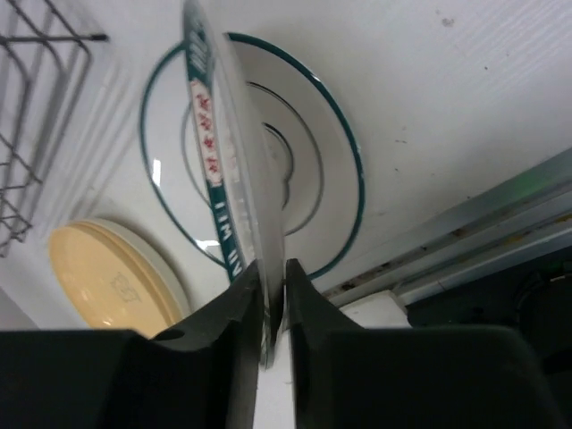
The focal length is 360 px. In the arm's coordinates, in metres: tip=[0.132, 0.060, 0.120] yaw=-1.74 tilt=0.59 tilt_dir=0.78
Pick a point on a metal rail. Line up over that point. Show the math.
Metal rail: pixel (474, 250)
Where the gripper would land: (360, 175)
Gap right in the image ≈ 0.075 m
Gap up in the image ≈ -0.040 m
Image right, in the arm's axes = (cos(yaw), sin(yaw)) = (cos(-1.74), sin(-1.74)) = (-0.168, -0.986)
Image up, in the arm's axes = (-sin(yaw), cos(yaw)) = (0.986, -0.168)
Move = gap right × image right + gap up × image up = 0.075 × (-0.168, -0.986) + (-0.040) × (0.986, -0.168) = (-0.052, -0.067) m
Goal = tip + move = (0.132, 0.060) + (-0.052, -0.067) = (0.080, -0.007) m
Length of the move = √((-0.052)² + (-0.067)²) = 0.085 m
Lined up before moving (within 0.02 m)? 0.085 ≥ 0.02, so no
